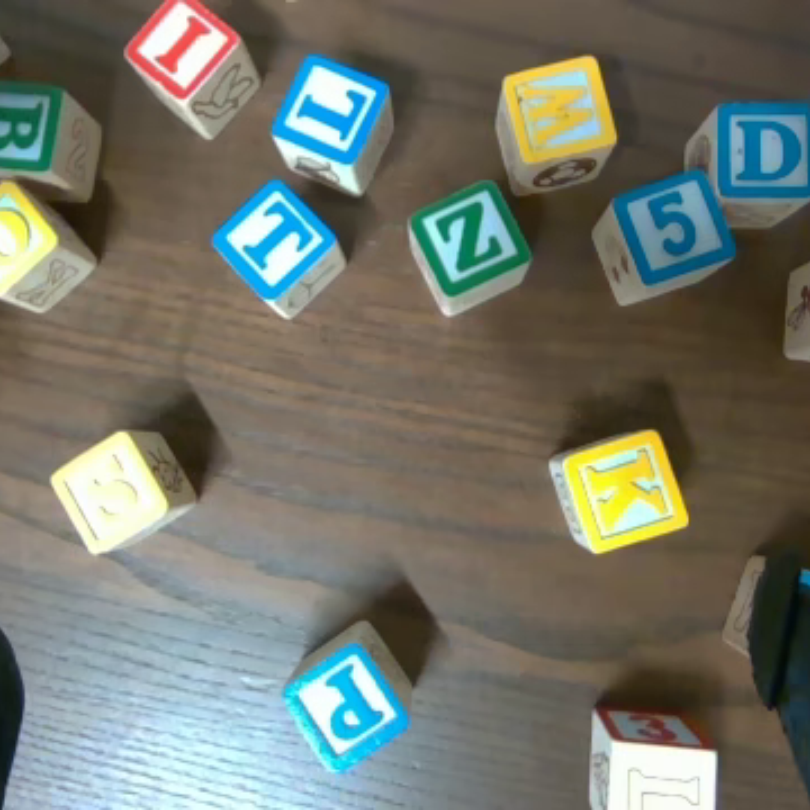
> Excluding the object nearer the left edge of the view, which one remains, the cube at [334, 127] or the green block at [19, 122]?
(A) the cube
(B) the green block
A
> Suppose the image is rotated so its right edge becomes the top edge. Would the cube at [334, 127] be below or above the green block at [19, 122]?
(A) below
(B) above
B
